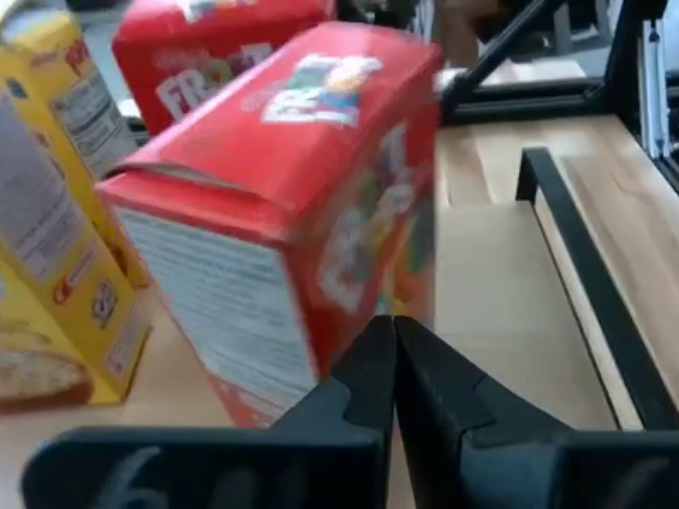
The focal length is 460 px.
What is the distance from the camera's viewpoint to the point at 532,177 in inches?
8.53

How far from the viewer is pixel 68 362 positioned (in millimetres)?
169

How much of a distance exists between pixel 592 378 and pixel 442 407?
131mm

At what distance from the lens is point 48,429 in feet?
0.606

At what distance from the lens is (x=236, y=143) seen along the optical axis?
0.278 ft

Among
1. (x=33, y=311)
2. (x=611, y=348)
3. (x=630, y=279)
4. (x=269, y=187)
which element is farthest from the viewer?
(x=630, y=279)

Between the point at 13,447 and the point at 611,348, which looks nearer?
the point at 611,348

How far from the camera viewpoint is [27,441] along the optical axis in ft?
0.599

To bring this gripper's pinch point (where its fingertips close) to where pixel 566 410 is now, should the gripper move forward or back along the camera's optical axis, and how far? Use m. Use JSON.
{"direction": "forward", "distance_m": 0.050}

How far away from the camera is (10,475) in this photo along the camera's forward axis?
0.571 ft

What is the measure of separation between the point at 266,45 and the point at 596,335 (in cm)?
16.4

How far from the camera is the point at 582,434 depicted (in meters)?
0.035

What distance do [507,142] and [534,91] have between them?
10.9 centimetres

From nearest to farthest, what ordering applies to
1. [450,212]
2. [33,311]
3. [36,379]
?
[33,311] < [36,379] < [450,212]

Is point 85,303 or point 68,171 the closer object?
point 85,303

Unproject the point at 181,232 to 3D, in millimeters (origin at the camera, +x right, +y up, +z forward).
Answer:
(-28, 4, 82)

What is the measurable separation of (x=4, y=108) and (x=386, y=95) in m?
0.117

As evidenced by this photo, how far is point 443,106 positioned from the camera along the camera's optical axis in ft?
1.926

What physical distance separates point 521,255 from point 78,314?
0.625 ft

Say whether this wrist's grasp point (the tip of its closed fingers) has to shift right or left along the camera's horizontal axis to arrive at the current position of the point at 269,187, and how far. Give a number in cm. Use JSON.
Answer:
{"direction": "left", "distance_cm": 2.5}

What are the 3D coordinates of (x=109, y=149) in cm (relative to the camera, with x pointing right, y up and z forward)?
(-10.1, 4.7, 20.5)

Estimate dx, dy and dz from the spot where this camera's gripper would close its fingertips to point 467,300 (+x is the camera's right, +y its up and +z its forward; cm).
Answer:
(4.3, 0.0, 9.3)

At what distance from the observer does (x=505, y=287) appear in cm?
20.5

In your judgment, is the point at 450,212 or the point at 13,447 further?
the point at 450,212

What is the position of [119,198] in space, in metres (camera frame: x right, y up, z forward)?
(-0.039, 0.010, 0.083)

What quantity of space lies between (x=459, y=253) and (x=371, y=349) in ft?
0.496

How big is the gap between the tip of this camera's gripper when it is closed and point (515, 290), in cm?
11.5
